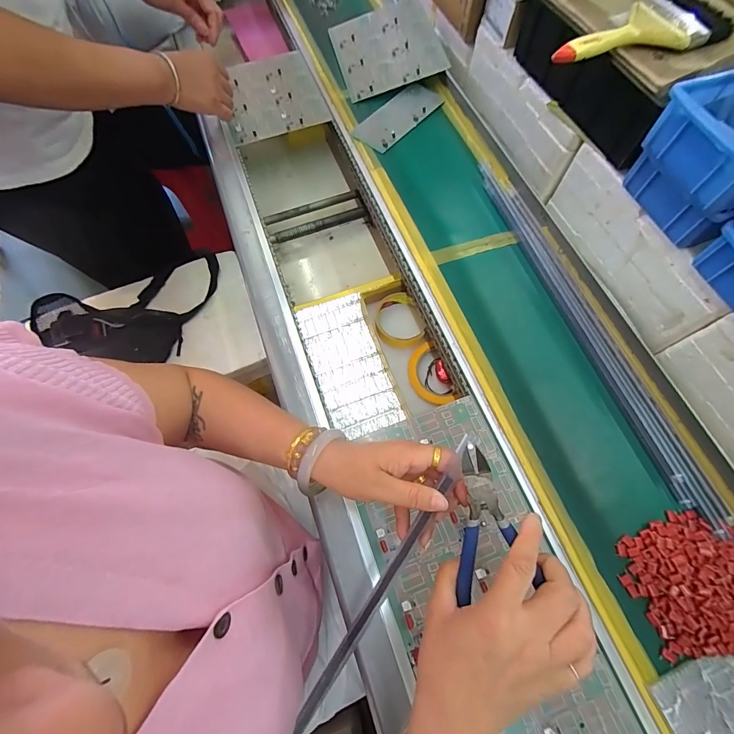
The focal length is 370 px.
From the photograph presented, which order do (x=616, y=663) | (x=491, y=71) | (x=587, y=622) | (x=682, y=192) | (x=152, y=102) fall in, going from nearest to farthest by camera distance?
(x=587, y=622)
(x=616, y=663)
(x=682, y=192)
(x=152, y=102)
(x=491, y=71)

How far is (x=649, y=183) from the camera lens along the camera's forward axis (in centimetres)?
44.2

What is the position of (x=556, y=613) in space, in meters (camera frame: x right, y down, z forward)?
(0.120, 0.157, 0.234)

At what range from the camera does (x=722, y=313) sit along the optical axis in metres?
0.429

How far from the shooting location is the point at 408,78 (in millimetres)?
637

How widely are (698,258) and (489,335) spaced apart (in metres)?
0.242

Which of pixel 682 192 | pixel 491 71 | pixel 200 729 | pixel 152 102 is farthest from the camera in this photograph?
pixel 491 71

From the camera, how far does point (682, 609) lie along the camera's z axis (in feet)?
1.156

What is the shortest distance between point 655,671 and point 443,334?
399mm

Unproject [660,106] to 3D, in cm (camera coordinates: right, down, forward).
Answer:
(31.9, -28.3, 40.1)

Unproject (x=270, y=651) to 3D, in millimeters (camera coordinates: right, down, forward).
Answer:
(-70, 205, 266)

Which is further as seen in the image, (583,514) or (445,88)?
(445,88)

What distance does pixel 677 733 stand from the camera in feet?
1.061

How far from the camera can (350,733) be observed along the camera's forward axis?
52.8 cm

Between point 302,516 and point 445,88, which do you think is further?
point 445,88

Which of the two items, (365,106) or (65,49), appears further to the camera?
(365,106)

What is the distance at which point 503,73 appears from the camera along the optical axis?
1.980ft

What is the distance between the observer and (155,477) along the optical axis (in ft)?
0.815

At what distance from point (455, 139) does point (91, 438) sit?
66.0 centimetres

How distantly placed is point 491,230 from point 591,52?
0.701ft

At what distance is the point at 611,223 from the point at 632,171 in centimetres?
7.3

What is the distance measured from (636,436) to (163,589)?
491mm

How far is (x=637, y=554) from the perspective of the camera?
379 mm
